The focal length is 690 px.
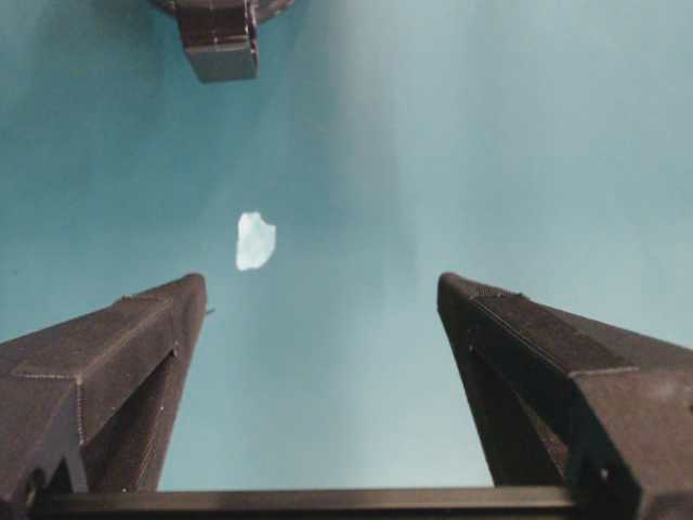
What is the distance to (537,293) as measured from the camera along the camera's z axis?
8.92 inches

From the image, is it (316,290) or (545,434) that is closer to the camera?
(545,434)

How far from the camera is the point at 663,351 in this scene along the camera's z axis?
4.16 inches

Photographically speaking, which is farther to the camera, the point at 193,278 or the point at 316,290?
the point at 316,290

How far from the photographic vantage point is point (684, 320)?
0.23 m

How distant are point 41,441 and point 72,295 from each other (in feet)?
0.46

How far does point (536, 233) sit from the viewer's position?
0.23 m

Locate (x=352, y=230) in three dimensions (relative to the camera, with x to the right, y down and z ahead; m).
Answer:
(0.006, -0.008, 0.224)

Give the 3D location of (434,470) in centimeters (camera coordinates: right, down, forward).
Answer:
(3.3, 7.0, 22.4)

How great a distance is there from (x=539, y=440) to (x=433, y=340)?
95 mm

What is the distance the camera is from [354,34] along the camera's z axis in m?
0.23

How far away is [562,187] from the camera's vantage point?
0.23 m

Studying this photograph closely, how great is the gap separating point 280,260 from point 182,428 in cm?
6.2

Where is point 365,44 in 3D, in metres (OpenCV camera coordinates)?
(0.010, -0.069, 0.225)

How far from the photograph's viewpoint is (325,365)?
0.22 m

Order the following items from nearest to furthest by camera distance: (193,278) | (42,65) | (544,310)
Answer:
(544,310)
(193,278)
(42,65)

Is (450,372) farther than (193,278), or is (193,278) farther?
(450,372)

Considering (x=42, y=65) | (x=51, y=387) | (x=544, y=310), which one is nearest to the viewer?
(x=51, y=387)

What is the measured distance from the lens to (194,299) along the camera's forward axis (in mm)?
153

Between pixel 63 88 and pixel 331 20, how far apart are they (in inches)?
3.51

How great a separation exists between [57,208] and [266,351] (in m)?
0.08

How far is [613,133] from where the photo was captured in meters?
0.23

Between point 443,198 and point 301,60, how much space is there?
0.212 ft
